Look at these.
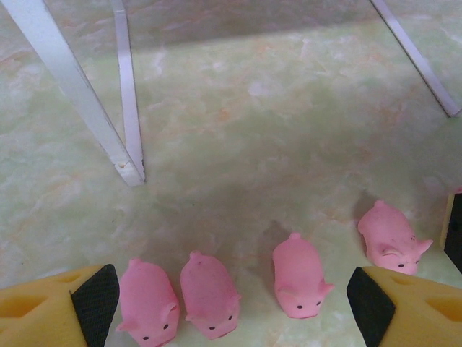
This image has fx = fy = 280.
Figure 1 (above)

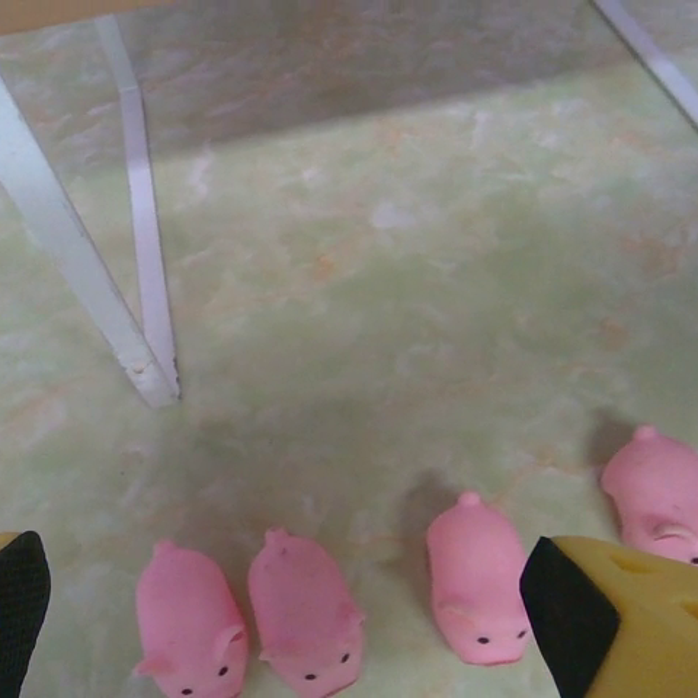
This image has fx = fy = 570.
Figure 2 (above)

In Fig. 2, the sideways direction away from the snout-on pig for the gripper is right.
